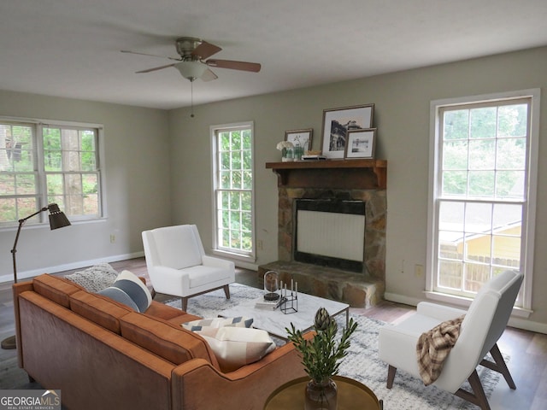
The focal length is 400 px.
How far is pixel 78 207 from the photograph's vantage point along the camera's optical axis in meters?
5.75

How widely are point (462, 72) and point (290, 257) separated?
285cm

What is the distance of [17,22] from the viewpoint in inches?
105

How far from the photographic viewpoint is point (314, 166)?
4.47 meters

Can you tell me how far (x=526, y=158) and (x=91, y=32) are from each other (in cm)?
366

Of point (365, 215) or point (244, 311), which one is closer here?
point (244, 311)

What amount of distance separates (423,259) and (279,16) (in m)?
2.76

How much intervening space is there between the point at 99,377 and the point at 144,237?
2.38m

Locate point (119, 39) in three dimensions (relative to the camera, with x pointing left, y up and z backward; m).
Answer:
(1.18, 1.26, -3.03)

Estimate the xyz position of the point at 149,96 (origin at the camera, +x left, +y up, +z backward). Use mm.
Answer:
(1680, 1472, -5363)

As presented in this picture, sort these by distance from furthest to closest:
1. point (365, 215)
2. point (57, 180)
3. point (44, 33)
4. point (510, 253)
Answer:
point (57, 180) > point (365, 215) > point (510, 253) > point (44, 33)

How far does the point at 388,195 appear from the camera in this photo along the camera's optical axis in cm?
427

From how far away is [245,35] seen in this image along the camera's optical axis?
2.96 metres

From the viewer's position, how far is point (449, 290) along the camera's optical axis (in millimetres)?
3988

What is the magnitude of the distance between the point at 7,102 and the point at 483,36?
17.3 feet

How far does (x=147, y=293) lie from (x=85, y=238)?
11.4ft

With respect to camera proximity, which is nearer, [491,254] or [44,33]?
[44,33]

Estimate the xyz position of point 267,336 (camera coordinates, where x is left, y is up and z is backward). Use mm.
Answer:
(25, -604, -1816)

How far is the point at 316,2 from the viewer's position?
239 cm

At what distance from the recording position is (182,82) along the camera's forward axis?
4500 millimetres

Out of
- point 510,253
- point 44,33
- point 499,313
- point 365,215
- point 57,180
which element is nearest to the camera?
point 499,313

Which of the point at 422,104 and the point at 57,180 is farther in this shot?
the point at 57,180

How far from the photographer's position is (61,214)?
3.18 m
